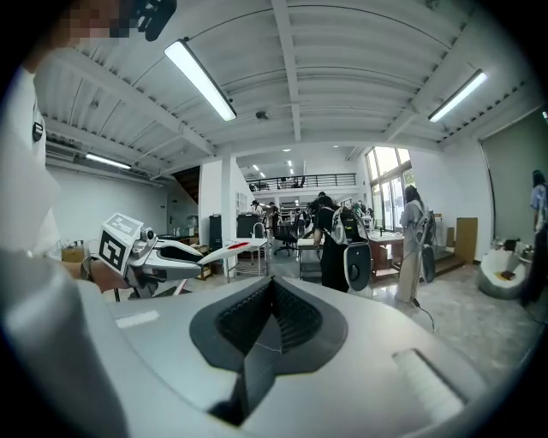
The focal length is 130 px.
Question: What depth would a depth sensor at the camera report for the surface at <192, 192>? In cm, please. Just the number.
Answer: 403

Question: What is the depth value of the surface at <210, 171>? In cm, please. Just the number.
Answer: 318

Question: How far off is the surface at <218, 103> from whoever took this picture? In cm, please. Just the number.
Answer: 120

